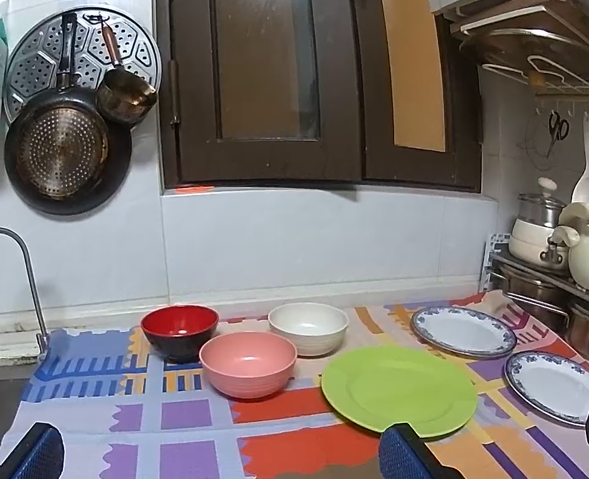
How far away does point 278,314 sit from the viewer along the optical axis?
621 mm

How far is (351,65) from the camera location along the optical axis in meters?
0.636

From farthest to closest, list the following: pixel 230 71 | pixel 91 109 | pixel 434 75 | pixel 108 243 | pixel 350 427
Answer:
pixel 434 75 > pixel 230 71 > pixel 108 243 > pixel 91 109 > pixel 350 427

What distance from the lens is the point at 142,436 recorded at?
364mm

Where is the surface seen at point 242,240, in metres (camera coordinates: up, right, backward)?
(-0.001, -0.092, -0.678)

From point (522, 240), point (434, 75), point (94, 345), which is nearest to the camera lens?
point (94, 345)

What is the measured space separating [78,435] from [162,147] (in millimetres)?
506

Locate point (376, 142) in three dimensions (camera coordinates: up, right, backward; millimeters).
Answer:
(210, 178, -790)

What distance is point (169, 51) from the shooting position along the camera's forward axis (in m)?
0.632

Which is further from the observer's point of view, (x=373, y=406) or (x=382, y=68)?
(x=382, y=68)

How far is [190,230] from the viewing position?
0.647m

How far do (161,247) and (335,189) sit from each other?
0.333 meters

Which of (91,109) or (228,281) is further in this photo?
(228,281)

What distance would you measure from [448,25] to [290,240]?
701 millimetres

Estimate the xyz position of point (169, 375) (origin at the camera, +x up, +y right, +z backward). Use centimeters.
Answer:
(-19.2, -17.7, -49.7)

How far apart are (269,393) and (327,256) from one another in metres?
0.340

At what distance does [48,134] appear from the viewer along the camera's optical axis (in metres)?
0.500

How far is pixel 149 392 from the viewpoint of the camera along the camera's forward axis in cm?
45.2

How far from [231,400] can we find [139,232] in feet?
1.101

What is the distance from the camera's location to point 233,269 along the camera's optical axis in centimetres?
68.3

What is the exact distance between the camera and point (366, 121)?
2.540 ft

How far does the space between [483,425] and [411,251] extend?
43.5cm

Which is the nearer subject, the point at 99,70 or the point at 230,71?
the point at 99,70
